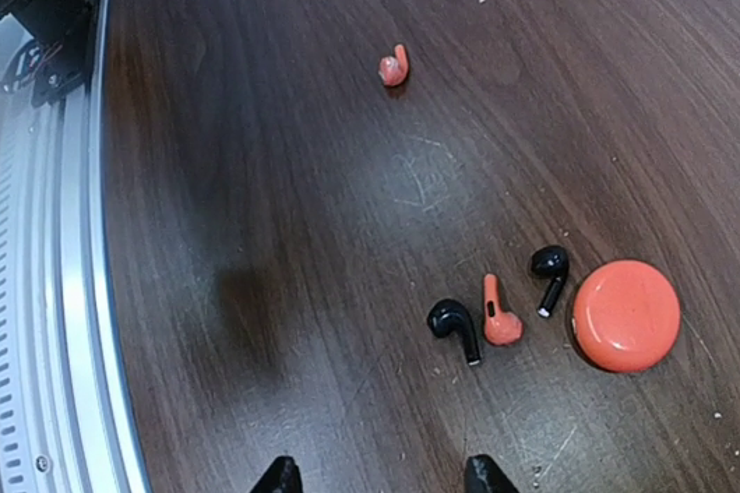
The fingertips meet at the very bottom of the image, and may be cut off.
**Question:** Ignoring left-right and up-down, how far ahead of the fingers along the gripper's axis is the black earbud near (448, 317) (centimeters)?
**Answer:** 11

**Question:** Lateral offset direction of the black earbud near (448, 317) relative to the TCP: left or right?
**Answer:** right

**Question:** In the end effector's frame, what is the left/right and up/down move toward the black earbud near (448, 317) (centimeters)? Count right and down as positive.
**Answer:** (3, 3)

